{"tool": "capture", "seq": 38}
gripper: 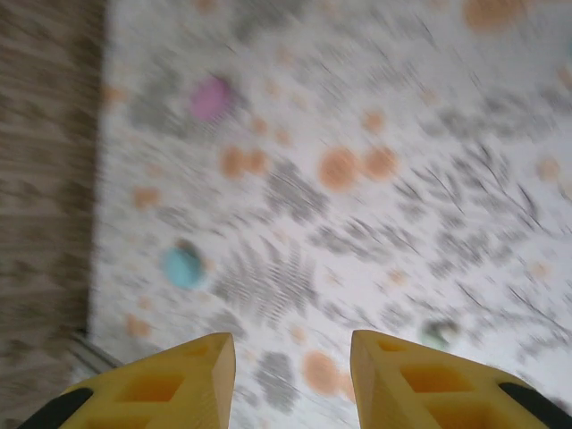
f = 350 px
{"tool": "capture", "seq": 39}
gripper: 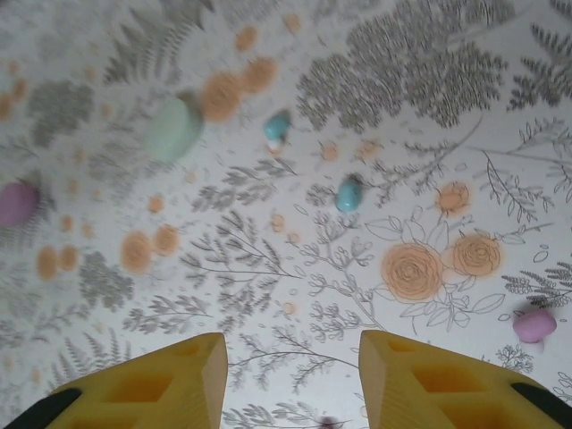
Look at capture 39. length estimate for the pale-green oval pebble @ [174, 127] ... 6.9 cm.
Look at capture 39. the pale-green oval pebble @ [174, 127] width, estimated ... 4.1 cm.
